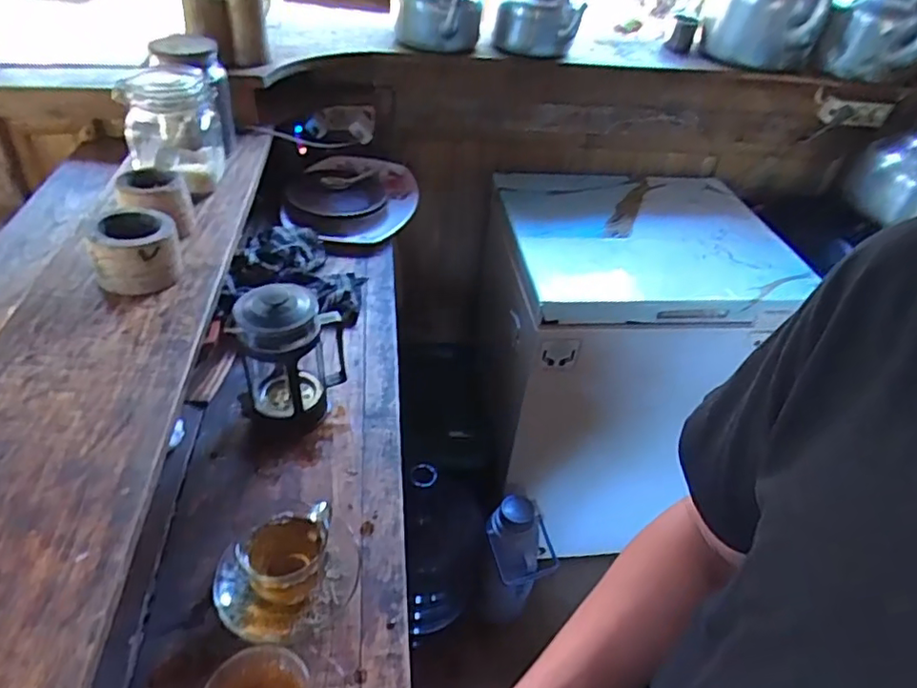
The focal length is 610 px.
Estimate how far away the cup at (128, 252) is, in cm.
68.7
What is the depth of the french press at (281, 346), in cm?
70.6
